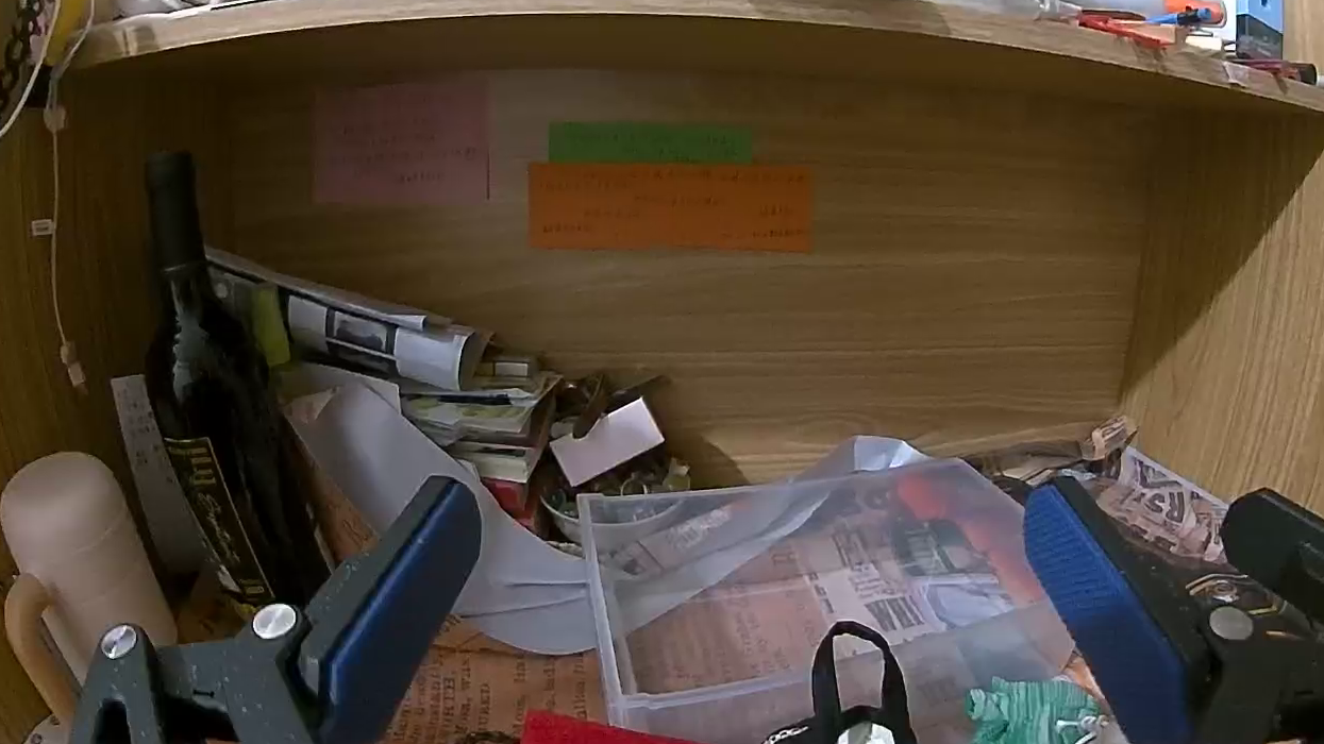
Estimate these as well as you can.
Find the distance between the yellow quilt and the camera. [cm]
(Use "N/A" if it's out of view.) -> N/A
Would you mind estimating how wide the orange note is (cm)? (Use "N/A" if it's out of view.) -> 6
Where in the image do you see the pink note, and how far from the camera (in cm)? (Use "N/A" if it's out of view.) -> <400, 140>, 41 cm
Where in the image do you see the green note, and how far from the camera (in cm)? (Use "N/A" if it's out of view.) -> <651, 140>, 45 cm
